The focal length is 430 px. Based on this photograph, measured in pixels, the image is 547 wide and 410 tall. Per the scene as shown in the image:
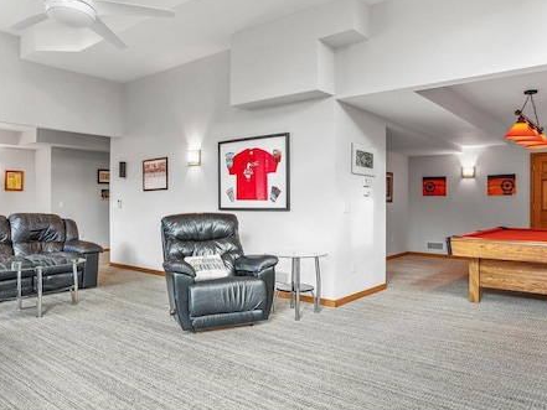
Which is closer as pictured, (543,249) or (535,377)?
(535,377)

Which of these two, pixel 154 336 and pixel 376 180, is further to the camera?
pixel 376 180

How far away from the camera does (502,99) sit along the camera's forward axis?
6.19 m

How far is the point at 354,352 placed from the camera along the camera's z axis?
3360 millimetres

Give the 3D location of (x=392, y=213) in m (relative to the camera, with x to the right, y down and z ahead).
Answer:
(2.51, 0.18, 9.09)

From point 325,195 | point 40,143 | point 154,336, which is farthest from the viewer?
point 40,143

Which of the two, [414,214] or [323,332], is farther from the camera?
[414,214]

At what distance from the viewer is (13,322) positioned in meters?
4.25

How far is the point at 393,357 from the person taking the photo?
3.25 m

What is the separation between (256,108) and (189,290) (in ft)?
8.57

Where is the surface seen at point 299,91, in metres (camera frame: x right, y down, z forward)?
(0.28, -1.22, 4.63)

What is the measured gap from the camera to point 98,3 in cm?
312

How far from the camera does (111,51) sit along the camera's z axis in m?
5.80

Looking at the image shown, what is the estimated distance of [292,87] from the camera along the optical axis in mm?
4681

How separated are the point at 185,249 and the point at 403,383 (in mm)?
2568

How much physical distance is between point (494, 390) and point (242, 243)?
3569 millimetres

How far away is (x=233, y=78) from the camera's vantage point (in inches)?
205

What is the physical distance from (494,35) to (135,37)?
13.2 ft

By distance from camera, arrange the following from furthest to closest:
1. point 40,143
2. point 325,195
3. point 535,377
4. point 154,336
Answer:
point 40,143 → point 325,195 → point 154,336 → point 535,377

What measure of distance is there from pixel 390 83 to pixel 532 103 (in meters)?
3.32

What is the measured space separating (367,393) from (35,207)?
9.22 metres

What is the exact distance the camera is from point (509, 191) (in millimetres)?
8317

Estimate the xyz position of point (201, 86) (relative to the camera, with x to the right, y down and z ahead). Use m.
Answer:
(-1.02, -1.70, 6.20)
